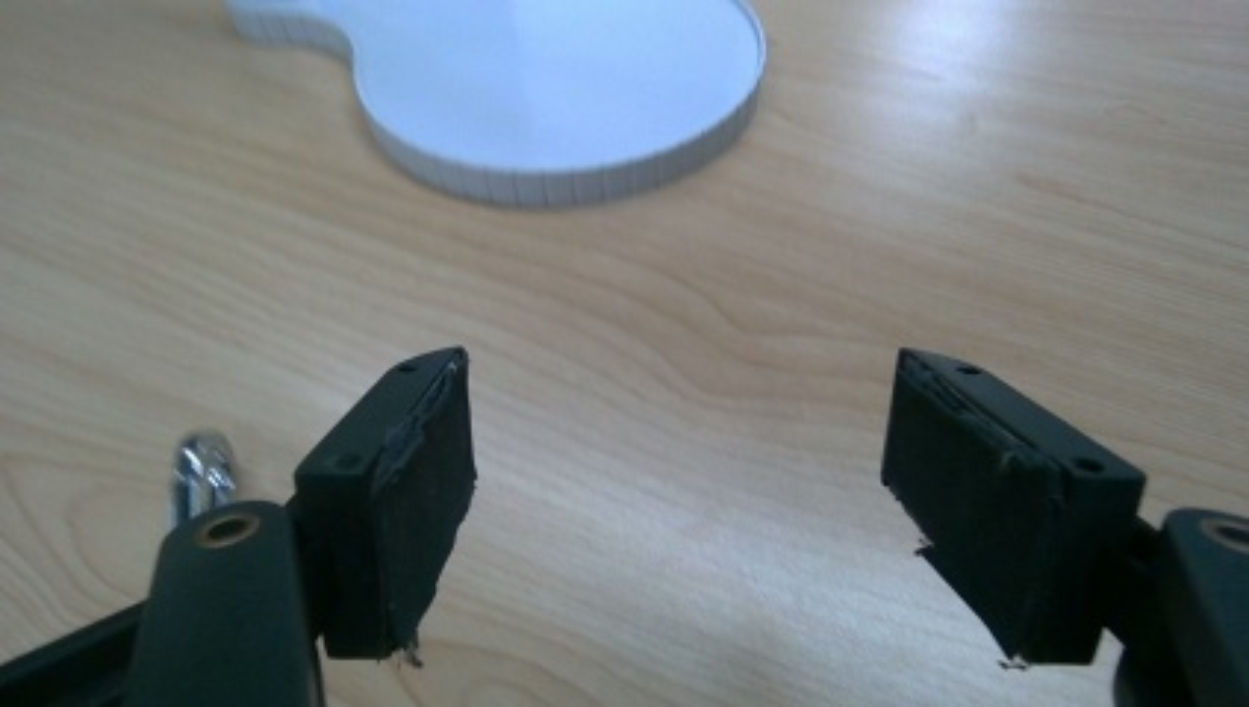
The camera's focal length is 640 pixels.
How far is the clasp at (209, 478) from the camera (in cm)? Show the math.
Physical size ≈ 1.6 cm
Edge pixels: (172, 478), (234, 478)
Size in pixels = 234 - 172 = 62 px
Depth = focal length * physical size / size in pixels = 640 * 1.6 / 62 = 16.5 cm
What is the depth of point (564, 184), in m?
0.22
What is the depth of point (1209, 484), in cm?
16.7
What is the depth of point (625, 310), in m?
0.20
